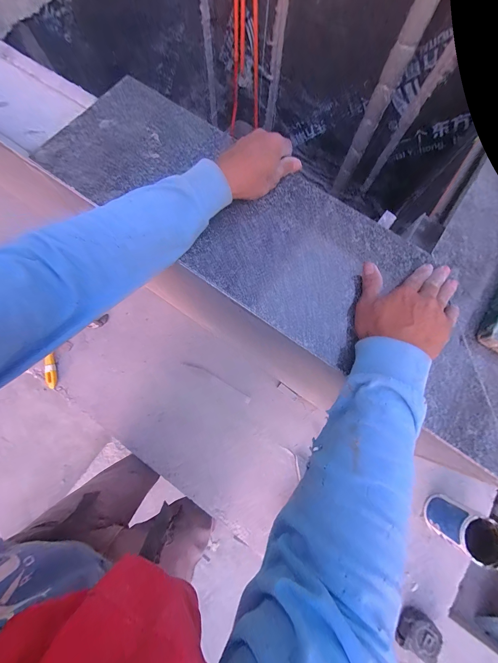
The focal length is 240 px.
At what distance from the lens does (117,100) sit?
380 mm

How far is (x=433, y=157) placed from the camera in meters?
1.236

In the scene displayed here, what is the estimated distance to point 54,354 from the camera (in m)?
0.730

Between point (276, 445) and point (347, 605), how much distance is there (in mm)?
533

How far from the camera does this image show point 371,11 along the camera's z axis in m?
1.030

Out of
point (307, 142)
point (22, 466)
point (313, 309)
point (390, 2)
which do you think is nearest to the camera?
point (313, 309)

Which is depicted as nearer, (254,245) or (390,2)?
(254,245)

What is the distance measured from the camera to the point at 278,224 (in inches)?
13.55

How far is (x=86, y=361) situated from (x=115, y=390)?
133 millimetres

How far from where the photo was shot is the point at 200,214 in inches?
12.11

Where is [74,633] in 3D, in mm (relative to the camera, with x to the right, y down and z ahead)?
(-111, 192, 152)

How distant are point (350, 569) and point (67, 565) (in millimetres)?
297

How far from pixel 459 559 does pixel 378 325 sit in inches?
31.97

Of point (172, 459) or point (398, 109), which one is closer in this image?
point (172, 459)

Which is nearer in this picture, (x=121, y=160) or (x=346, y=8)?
(x=121, y=160)

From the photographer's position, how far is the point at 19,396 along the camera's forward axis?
123.0cm

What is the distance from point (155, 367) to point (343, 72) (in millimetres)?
1730

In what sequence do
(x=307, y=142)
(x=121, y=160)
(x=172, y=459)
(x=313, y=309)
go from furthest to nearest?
(x=307, y=142), (x=172, y=459), (x=121, y=160), (x=313, y=309)

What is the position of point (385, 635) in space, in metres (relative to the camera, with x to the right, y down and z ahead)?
(0.095, 0.211, 0.166)

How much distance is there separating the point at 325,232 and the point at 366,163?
4.968 feet

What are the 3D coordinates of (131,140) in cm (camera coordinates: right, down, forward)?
(-18.1, -29.4, 36.7)

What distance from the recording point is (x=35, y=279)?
221mm

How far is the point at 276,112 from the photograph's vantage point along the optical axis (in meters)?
1.497
